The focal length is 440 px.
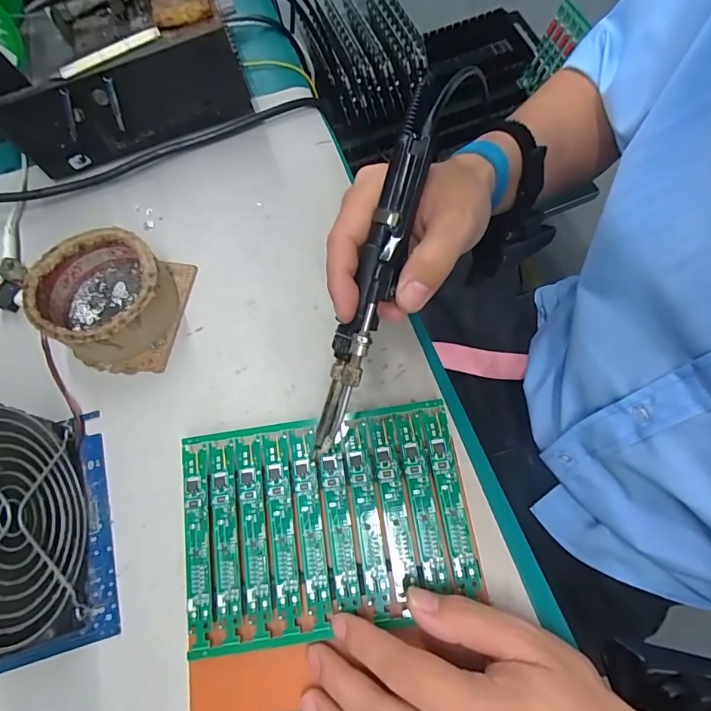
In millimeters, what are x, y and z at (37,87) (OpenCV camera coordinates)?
(-224, -188, 307)

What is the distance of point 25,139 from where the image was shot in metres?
0.331

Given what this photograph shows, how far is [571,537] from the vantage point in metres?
0.428

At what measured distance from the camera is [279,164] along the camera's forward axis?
0.361 meters

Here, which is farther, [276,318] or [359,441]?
[276,318]

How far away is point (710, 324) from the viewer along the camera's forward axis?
0.904 ft

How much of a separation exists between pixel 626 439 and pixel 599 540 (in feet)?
0.449

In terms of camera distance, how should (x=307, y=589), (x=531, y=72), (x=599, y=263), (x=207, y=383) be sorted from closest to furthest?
(x=307, y=589) < (x=207, y=383) < (x=599, y=263) < (x=531, y=72)

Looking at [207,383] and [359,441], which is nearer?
[359,441]

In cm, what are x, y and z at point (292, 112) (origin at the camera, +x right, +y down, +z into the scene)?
(-5.4, -20.8, 37.4)

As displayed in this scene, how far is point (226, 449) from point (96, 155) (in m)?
0.271

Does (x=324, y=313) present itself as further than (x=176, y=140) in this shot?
No

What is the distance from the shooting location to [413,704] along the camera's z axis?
7.84 inches

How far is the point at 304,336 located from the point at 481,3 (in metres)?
2.411

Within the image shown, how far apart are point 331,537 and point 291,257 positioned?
0.200 m

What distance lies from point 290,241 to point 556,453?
0.302m

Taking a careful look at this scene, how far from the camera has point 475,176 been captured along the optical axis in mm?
268

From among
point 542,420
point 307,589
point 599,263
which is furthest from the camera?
point 542,420

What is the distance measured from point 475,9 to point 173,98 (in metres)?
2.293

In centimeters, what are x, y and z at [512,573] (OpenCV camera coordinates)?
(9.2, 12.8, 25.6)

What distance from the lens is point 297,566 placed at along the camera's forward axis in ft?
0.830

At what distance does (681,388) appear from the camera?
31.1 cm

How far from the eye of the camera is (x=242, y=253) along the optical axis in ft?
1.104
